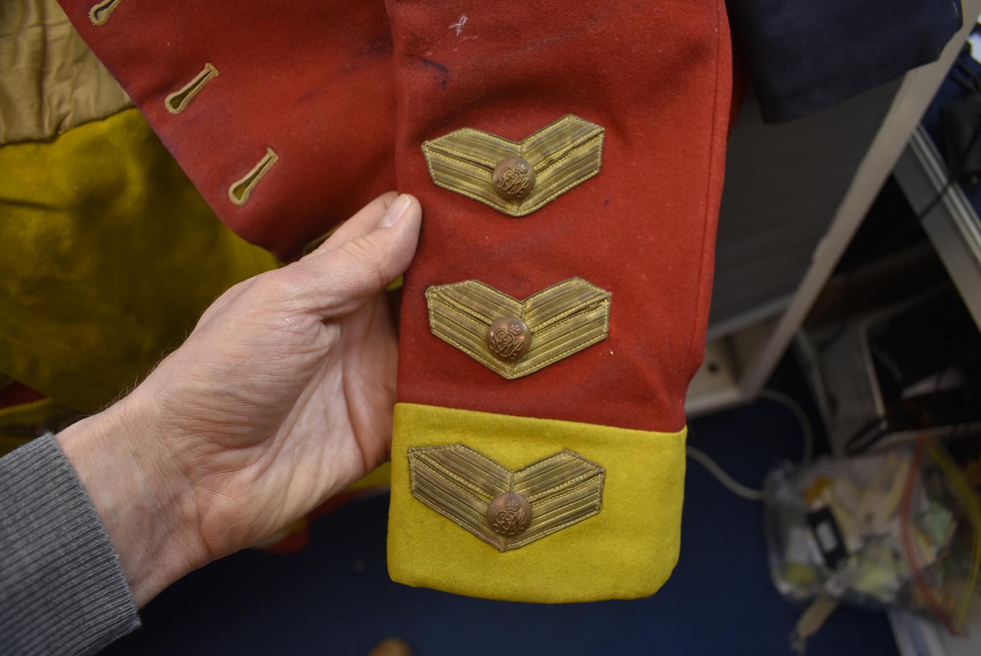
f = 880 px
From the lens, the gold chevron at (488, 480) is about 13.3in away.
